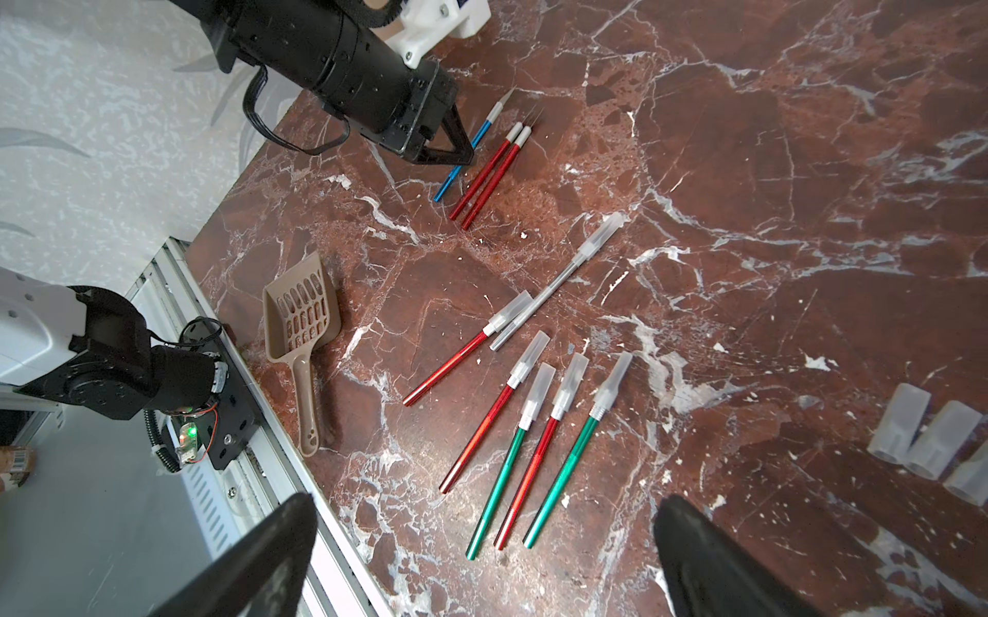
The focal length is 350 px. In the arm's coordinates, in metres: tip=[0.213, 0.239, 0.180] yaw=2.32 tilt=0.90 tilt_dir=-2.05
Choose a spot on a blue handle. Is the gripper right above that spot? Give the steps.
Blue handle: at (485, 127)
Going straight down, the gripper lands at: (580, 475)
Gap right in the image ~ -0.069 m
Gap up in the image ~ 0.318 m
Image right, in the arm's axes = (cos(yaw), sin(yaw)) = (cos(2.32), sin(2.32)) = (-0.681, 0.732)
Image up, in the arm's axes = (-sin(yaw), cos(yaw)) = (-0.732, -0.681)
Move = gap right * image right + gap up * image up = -0.069 * (-0.681, 0.732) + 0.318 * (-0.732, -0.681) = (-0.186, -0.267) m
Goal = tip + move = (0.213, 0.239) + (-0.186, -0.267) = (0.027, -0.028) m
Length of the move = sqrt((-0.186)**2 + (-0.267)**2) = 0.325 m
Lined up (within 0.02 m)? 0.325 >= 0.02, so no
